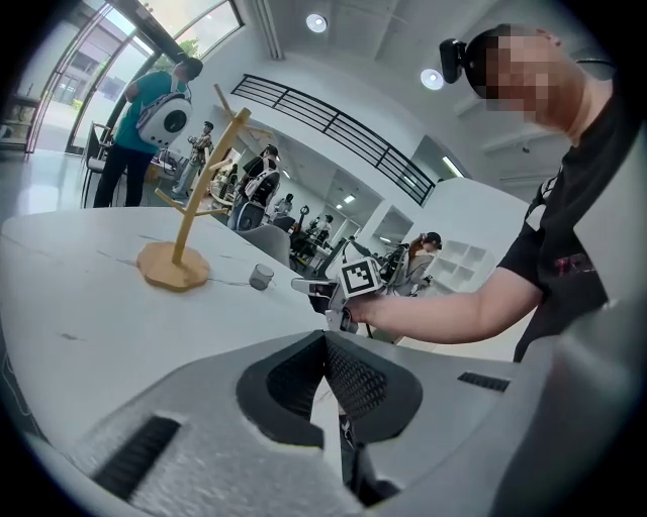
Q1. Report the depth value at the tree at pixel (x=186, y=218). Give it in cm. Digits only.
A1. 22.6

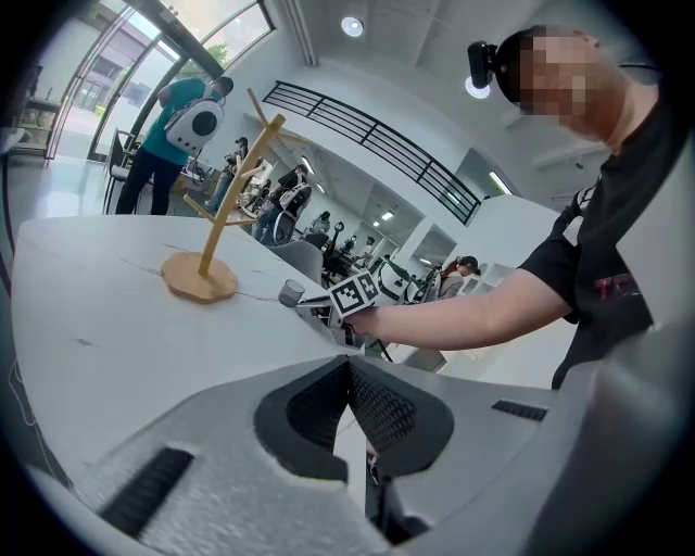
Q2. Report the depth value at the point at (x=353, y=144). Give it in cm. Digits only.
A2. 300.1

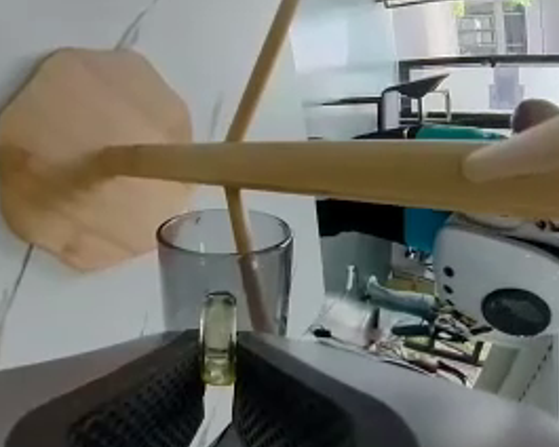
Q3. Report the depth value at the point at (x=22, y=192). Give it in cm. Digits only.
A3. 15.6

